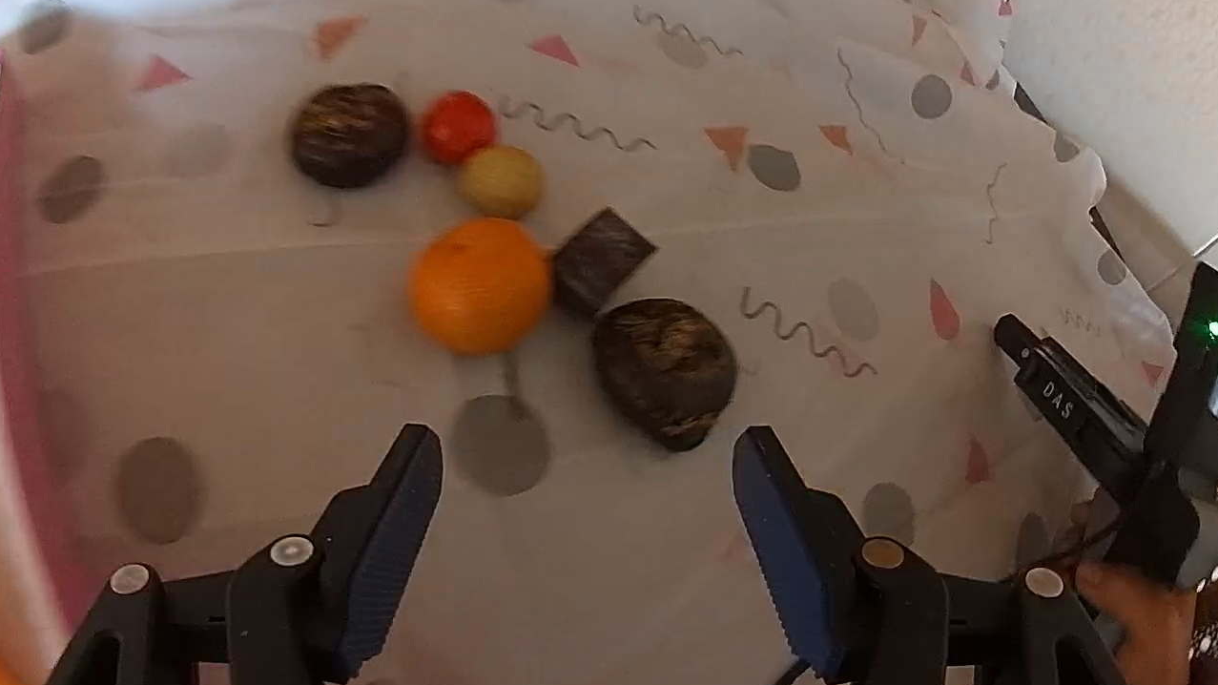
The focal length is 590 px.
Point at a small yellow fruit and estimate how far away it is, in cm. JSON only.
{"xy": [498, 177], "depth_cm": 19.5}
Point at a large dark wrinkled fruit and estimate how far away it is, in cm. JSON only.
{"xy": [668, 371], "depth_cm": 16.9}
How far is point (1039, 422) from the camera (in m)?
0.25
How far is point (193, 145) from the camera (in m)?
0.18
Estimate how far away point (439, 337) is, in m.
0.16
